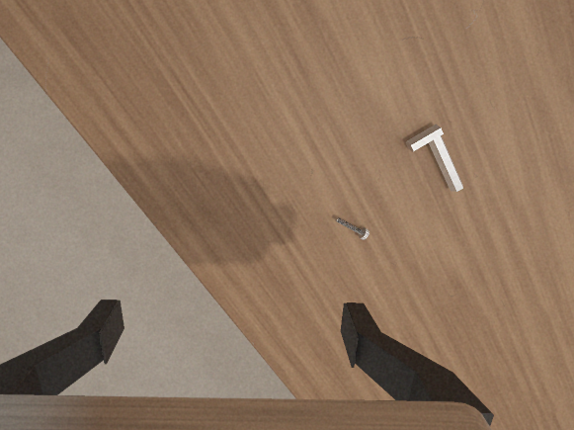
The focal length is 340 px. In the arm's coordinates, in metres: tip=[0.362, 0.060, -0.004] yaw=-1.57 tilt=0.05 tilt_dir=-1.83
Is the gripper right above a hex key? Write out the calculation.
Hex key: at (439, 153)
Going straight down, the gripper lands at: (233, 240)
Offset right in the image: about 0.112 m
Offset up in the image: about 0.056 m
Image right, in the arm's axes = (cos(yaw), sin(yaw)) = (cos(-1.57), sin(-1.57)) = (0.001, -1.000)
Image up, in the arm's axes = (-sin(yaw), cos(yaw)) = (1.000, 0.001)
Move = offset right * image right + offset up * image up = 0.112 * (0.001, -1.000) + 0.056 * (1.000, 0.001) = (0.056, -0.112) m
Target = tip + move = (0.362, 0.060) + (0.056, -0.112) = (0.418, -0.052) m
Length of the move = sqrt(0.056^2 + (-0.112)^2) = 0.125 m
Lined up (within 0.02 m)? 0.125 >= 0.02, so no
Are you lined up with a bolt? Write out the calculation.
Bolt: at (361, 232)
Going straight down, the gripper lands at: (233, 240)
Offset right in the image: about 0.076 m
Offset up in the image: about 0.007 m
Image right, in the arm's axes = (cos(yaw), sin(yaw)) = (cos(-1.57), sin(-1.57)) = (0.001, -1.000)
Image up, in the arm's axes = (-sin(yaw), cos(yaw)) = (1.000, 0.001)
Move = offset right * image right + offset up * image up = 0.076 * (0.001, -1.000) + 0.007 * (1.000, 0.001) = (0.007, -0.076) m
Target = tip + move = (0.362, 0.060) + (0.007, -0.076) = (0.369, -0.016) m
Length of the move = sqrt(0.007^2 + (-0.076)^2) = 0.076 m
Lined up (within 0.02 m)? 0.076 >= 0.02, so no
